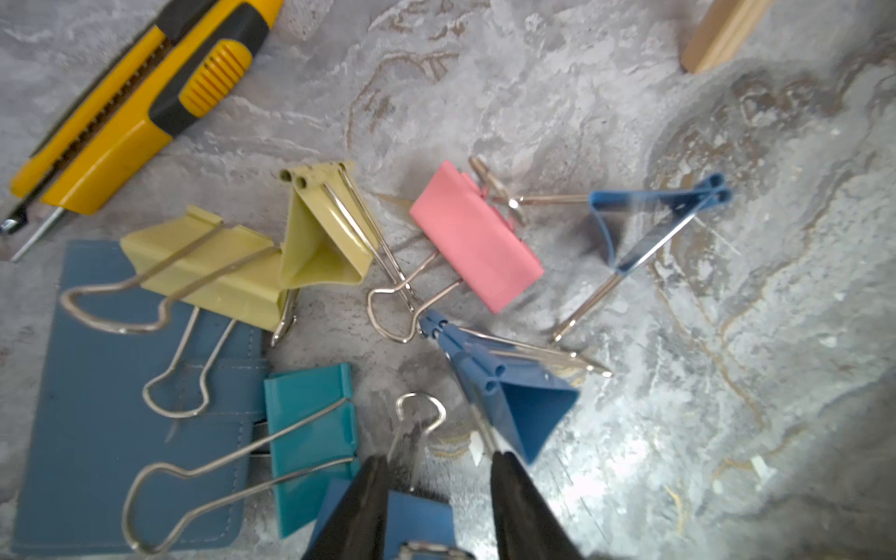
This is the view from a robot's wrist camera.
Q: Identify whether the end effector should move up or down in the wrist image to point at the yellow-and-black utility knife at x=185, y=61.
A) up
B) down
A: A) up
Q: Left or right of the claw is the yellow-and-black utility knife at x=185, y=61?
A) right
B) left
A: B) left
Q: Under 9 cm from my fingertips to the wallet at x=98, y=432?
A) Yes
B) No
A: B) No
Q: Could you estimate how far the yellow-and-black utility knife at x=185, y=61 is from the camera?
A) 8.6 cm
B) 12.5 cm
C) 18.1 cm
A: B) 12.5 cm
